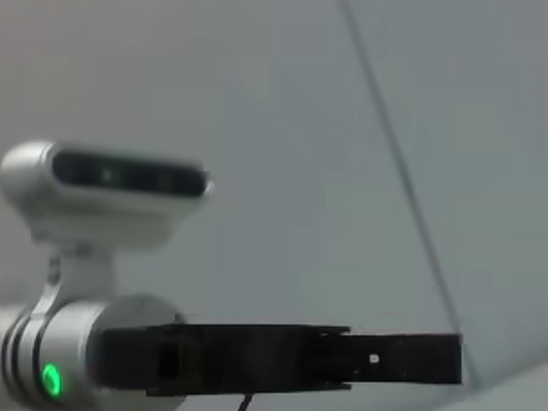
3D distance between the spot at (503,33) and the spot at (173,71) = 28.7 cm
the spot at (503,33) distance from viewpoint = 94.8 cm
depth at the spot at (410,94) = 93.6 cm
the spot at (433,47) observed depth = 93.8 cm
